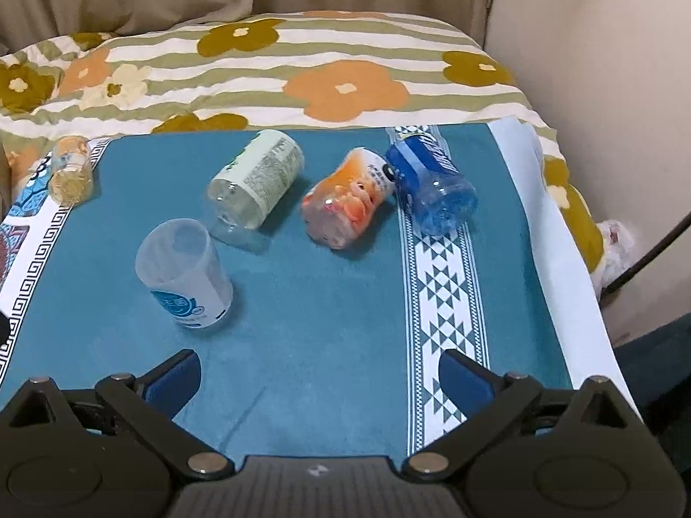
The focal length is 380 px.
30 millimeters of clearance, enough for the green-labelled cup at (255, 181)?
=> No
How far does the green-labelled cup at (255, 181) lie from the point of view of this shot? Measure in mm.
=> 322 millimeters
How big is the green-labelled cup at (255, 181) along its longest side? Measure in mm.
=> 104 millimeters
